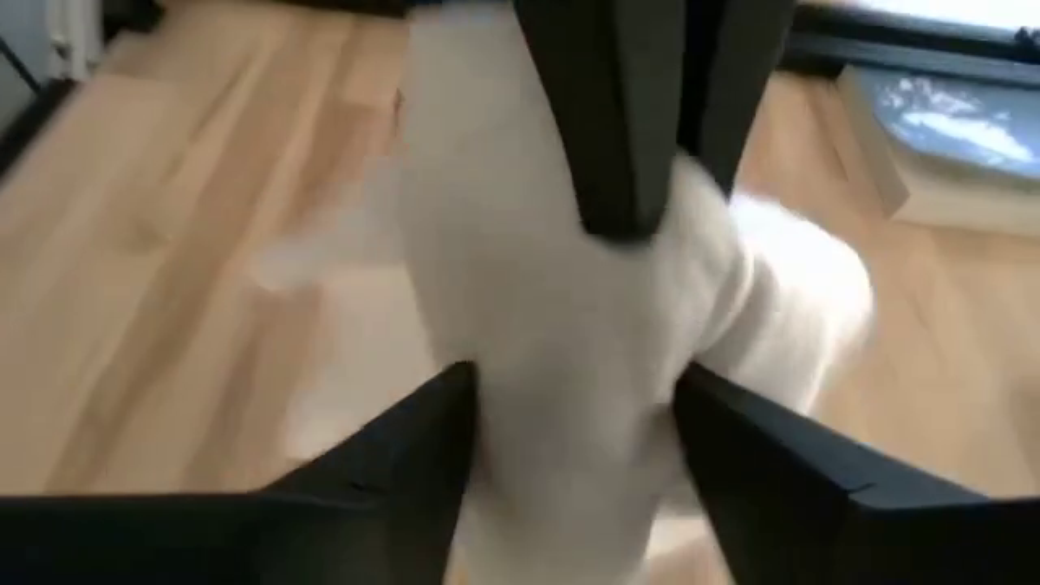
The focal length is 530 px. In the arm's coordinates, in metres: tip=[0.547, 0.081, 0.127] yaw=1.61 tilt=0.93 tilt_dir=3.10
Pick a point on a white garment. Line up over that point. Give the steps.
White garment: at (567, 325)
Where the gripper would land: (579, 385)
Offset right in the picture ≈ -0.006 m
Offset up in the picture ≈ 0.001 m
Picture right, in the arm's axes = (cos(yaw), sin(yaw)) = (cos(1.61), sin(1.61)) = (-0.039, 0.999)
Picture up, in the arm's axes = (-sin(yaw), cos(yaw)) = (-0.999, -0.039)
Move = offset right × picture right + offset up × picture up = -0.006 × (-0.039, 0.999) + 0.001 × (-0.999, -0.039) = (-0.001, -0.006) m
Target = tip + move = (0.547, 0.081) + (-0.001, -0.006) = (0.546, 0.075) m
Length of the move = √((-0.001)² + (-0.006)²) = 0.006 m
Lined up already (within 0.02 m)? 0.006 < 0.02, so yes
